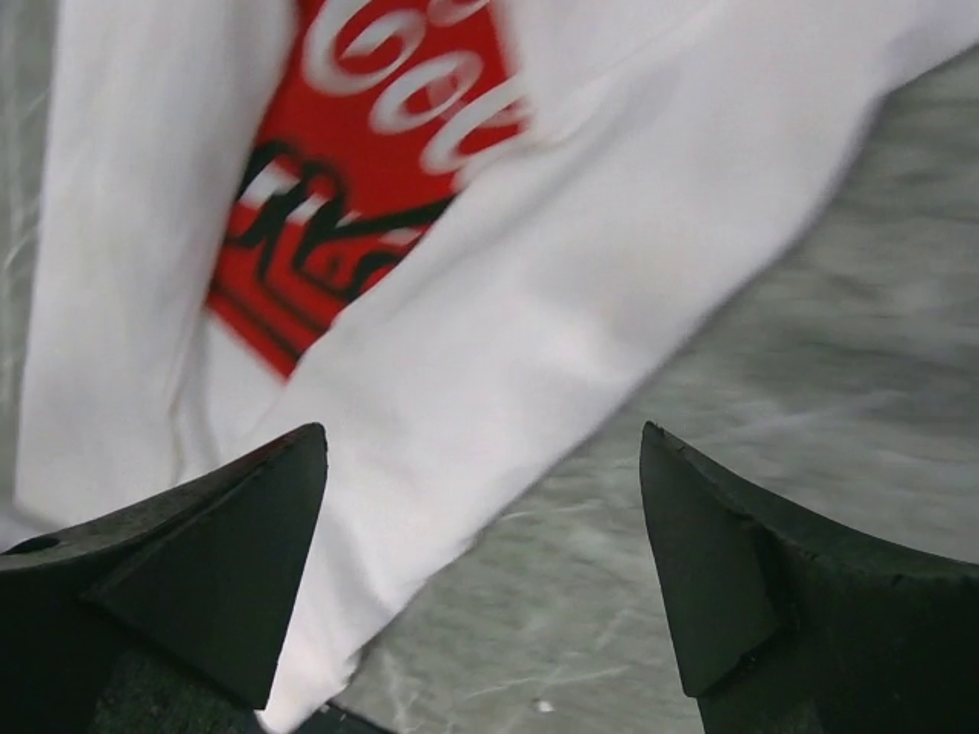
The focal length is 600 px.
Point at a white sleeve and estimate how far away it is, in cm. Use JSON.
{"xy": [589, 251], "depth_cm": 19.7}
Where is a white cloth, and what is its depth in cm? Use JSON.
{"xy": [698, 129], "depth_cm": 17.3}
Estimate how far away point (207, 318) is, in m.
0.281
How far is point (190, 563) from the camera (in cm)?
8.5
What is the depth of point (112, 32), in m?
0.244
